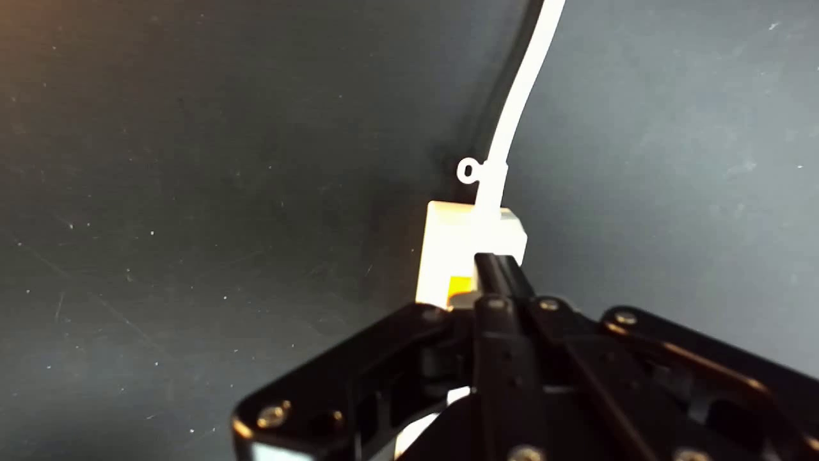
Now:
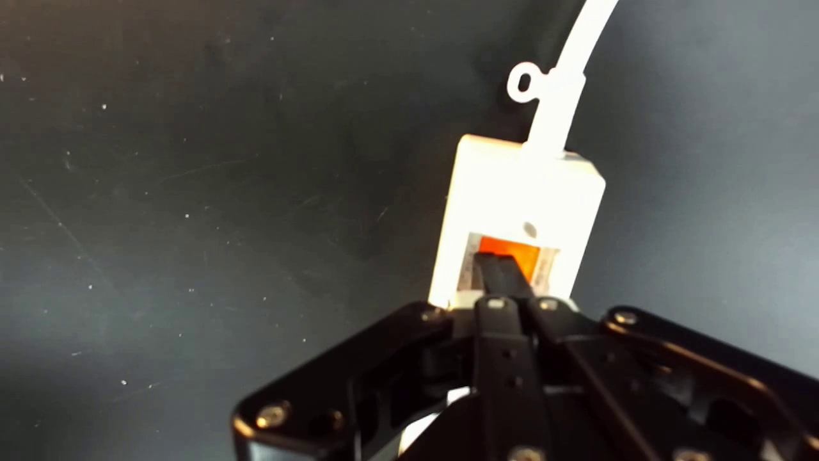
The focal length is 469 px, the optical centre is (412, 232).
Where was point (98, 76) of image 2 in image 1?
[145, 212]
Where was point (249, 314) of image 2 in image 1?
[283, 359]
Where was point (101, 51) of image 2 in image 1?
[145, 195]
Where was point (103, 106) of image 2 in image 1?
[151, 232]
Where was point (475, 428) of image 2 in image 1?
on the gripper
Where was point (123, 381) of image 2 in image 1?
[191, 430]
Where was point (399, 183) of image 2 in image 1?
[378, 246]
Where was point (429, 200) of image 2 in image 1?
[401, 254]
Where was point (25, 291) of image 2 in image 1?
[104, 376]
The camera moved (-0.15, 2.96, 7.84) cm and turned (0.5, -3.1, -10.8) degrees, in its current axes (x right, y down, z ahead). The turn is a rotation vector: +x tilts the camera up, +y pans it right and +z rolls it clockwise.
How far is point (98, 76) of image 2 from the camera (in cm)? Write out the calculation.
Match in image 1: (145, 212)
Lens distortion: small
Corrected for the turn = (145, 212) rotated by (-0.5, 3.1, 10.8) degrees = (185, 171)
Parallax in y = 171 - 76 = 95 px
Pixels from centre = 171 - 232 = -61 px
Depth = (focal length * move down - pixels from centre * move ahead) / parallax = (469 * 2.96 - (-61) * 7.84) / 95 = (1388.24 - (-478.24)) / 95 = 1866.48 / 95 = 19.6 cm
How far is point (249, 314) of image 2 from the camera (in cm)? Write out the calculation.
Match in image 1: (283, 359)
Lens distortion: small
Corrected for the turn = (283, 359) rotated by (-0.5, 3.1, 10.8) degrees = (288, 338)
Parallax in x = 288 - 249 = 39 px
Pixels from centre = 288 - 412 = -124 px
Depth = (focal length * move right - pixels from centre * move ahead) / parallax = (469 * (-0.15) - (-124) * 7.84) / 39 = (-70.35 - (-972.16)) / 39 = 901.81 / 39 = 23.1 cm
